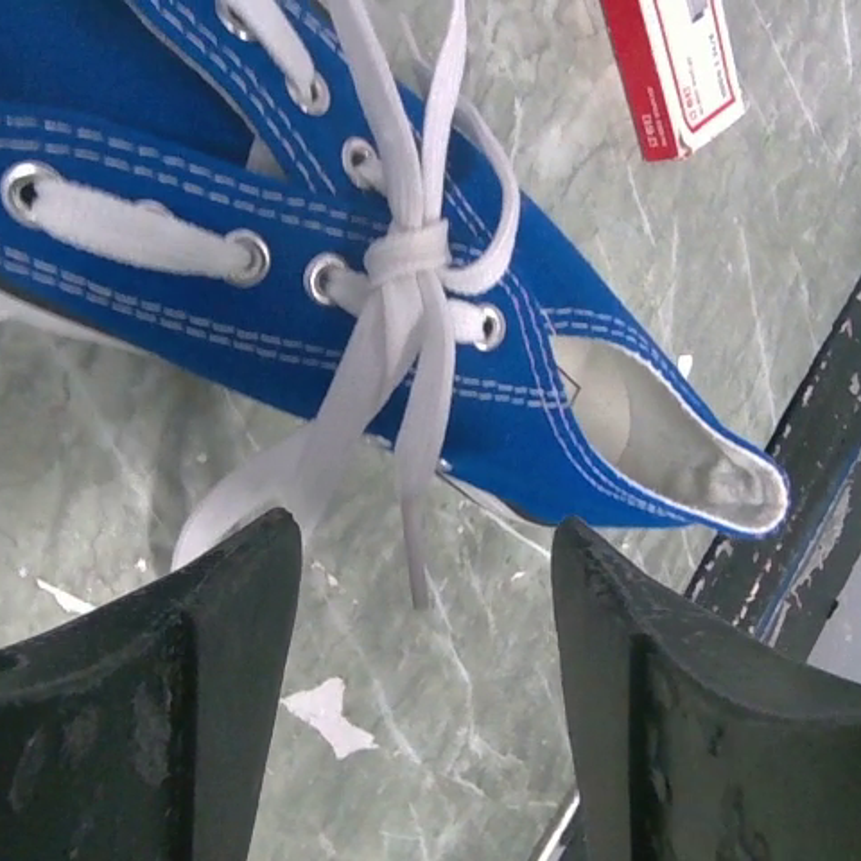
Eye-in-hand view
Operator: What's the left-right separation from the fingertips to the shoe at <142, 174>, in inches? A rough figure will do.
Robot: 2 inches to the left
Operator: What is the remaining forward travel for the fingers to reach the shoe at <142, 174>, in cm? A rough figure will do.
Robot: ~3 centimetres
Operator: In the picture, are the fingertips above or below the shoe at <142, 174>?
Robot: below
